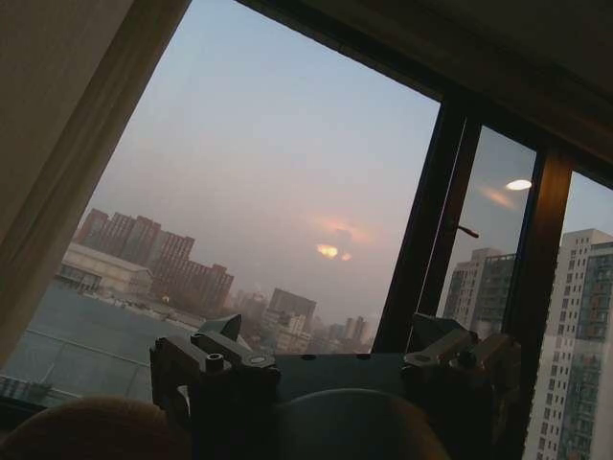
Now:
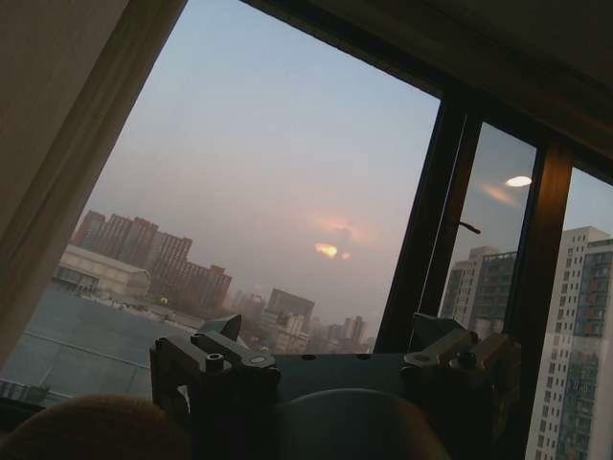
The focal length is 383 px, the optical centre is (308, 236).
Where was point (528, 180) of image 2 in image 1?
[527, 184]
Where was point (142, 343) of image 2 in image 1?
[143, 342]
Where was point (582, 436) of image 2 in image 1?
[584, 439]
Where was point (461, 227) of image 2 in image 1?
[459, 230]
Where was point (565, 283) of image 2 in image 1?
[568, 285]
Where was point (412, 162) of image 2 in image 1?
[412, 164]
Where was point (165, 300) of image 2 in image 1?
[167, 299]
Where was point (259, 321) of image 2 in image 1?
[260, 321]
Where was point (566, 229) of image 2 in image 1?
[567, 231]
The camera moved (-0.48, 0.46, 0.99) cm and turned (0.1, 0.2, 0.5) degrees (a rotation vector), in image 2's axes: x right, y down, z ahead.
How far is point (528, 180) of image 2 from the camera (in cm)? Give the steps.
In image 1: (527, 184)
Lens distortion: small
With the camera's turn undone = (527, 184) rotated by (-0.1, -0.2, -0.5) degrees = (525, 183)
Parallax in x = 525 - 528 = -3 px, too small to triangulate
Depth by eye ≈ 140.8 cm
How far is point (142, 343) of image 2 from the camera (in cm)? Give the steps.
In image 1: (143, 342)
Lens distortion: small
With the camera's turn undone = (143, 342) rotated by (-0.1, -0.2, -0.5) degrees = (142, 344)
Parallax in y = 344 - 343 = 1 px, too small to triangulate
Depth by eye ≈ 101.3 cm
